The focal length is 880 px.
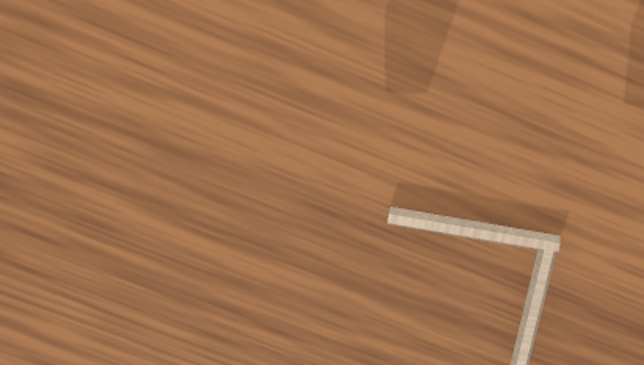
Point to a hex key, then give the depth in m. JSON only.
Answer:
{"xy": [520, 348], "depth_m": 0.142}

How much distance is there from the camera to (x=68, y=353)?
6.15 inches

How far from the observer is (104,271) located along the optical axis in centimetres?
15.0

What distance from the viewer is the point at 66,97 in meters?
0.14

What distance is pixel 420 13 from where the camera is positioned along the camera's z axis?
0.13 meters

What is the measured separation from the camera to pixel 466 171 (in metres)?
0.14
